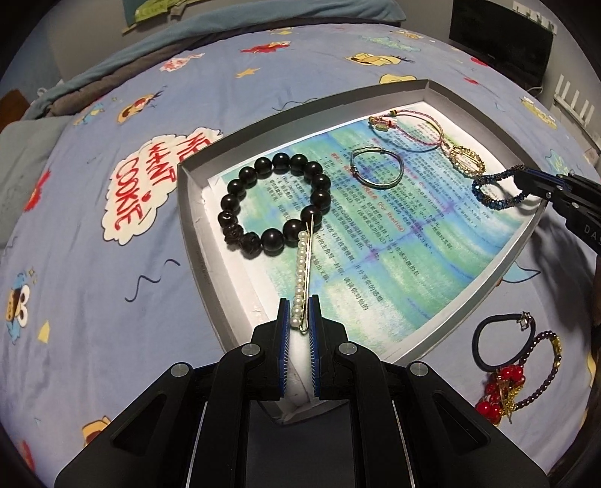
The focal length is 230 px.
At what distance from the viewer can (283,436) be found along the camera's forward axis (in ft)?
0.31

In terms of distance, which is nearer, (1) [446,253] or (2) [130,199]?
(1) [446,253]

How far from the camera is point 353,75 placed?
0.901ft

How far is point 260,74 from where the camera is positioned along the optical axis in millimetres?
304

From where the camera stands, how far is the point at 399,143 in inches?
7.32

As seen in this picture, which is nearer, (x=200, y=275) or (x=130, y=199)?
(x=200, y=275)

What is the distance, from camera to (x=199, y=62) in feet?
1.36

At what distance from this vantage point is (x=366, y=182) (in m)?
0.17

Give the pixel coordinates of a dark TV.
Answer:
[499, 37]

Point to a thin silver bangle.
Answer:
(377,172)

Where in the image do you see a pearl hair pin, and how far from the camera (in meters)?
(302, 270), 0.137 meters

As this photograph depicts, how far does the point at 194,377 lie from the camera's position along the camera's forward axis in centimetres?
6.2

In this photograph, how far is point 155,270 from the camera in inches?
5.74

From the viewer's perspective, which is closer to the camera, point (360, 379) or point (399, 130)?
point (360, 379)

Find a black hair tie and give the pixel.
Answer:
[501,343]

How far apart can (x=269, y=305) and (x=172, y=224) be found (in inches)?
4.10

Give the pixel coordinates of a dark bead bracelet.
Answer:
[541,369]

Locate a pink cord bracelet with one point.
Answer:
(409, 129)

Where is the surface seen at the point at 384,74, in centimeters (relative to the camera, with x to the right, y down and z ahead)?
(13.6, -28.1, 27.7)

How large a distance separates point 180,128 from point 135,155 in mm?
68

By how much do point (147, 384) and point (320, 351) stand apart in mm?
124

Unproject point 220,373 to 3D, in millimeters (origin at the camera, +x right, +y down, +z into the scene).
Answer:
(-25, 39, 61)

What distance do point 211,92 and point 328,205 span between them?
11.80 inches
